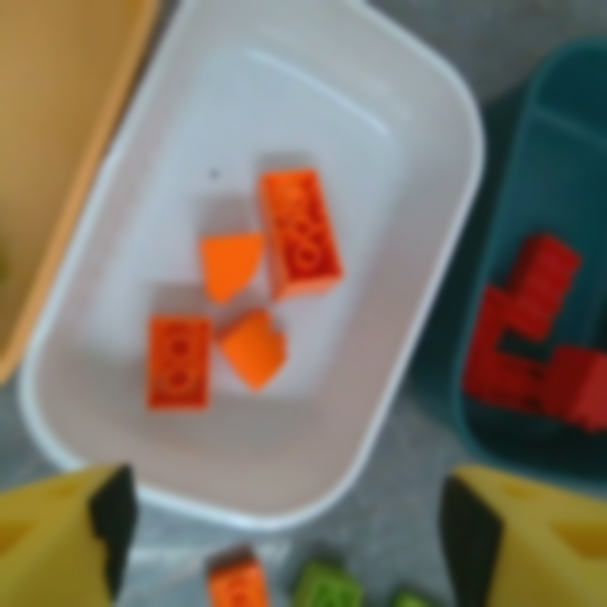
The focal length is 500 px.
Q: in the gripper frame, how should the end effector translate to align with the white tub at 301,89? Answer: Right 0.006 m, up 0.059 m.
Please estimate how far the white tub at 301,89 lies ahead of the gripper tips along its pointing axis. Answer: 0.241 m.
